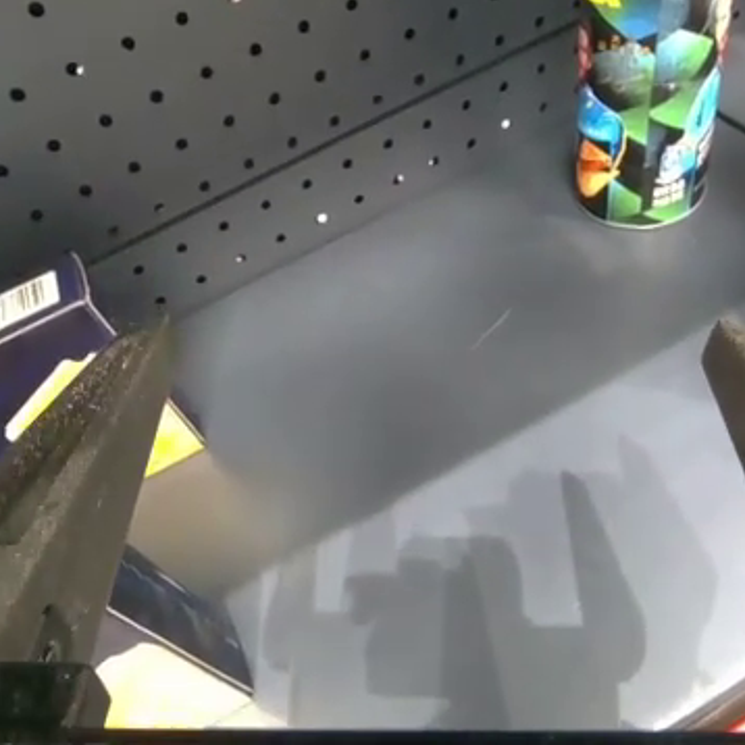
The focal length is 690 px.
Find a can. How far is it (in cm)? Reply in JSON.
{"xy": [652, 38], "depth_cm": 26.8}
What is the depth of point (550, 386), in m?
0.305
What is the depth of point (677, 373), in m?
0.297
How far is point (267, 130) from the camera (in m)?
0.331
